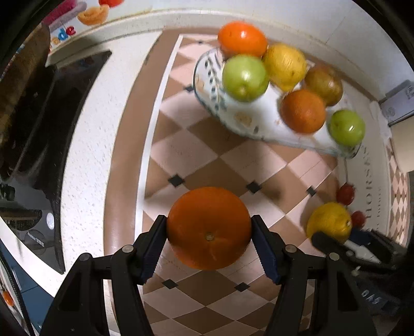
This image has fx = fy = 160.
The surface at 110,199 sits 15 cm from the camera.
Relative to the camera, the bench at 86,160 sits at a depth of 16 cm.
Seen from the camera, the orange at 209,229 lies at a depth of 9 cm.
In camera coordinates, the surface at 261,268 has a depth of 15 cm.
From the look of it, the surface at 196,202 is 10 cm from the camera.
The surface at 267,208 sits 16 cm from the camera.
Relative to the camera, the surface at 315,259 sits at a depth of 6 cm.
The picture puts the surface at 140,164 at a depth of 16 cm.
